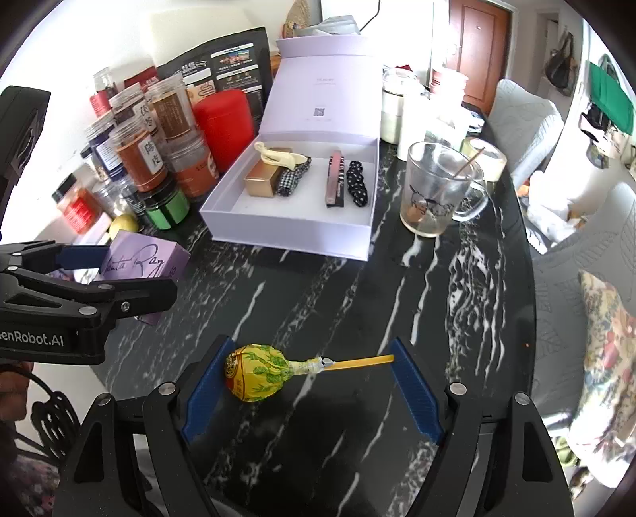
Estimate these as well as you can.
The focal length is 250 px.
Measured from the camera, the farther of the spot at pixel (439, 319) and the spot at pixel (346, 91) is the spot at pixel (346, 91).
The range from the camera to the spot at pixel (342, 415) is twenty-one centimetres.
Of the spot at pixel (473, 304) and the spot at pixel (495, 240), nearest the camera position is the spot at pixel (473, 304).
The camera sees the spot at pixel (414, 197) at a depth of twenty-seven centimetres.
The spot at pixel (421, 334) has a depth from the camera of twenty-four centimetres.
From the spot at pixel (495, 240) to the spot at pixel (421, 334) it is twenty-one centimetres.
